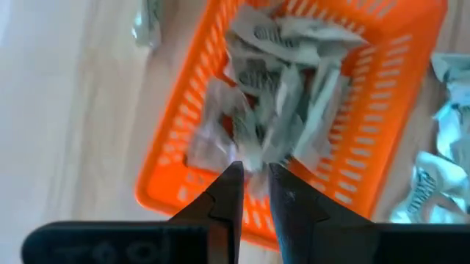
the orange tray near x=397, y=23 left/right from fingers:
9 cm to the right
distance, fingertips to the stray packet near x=253, y=26:
10 cm
the orange tray near x=397, y=23 along-axis offset from the jaw tips:
7 cm
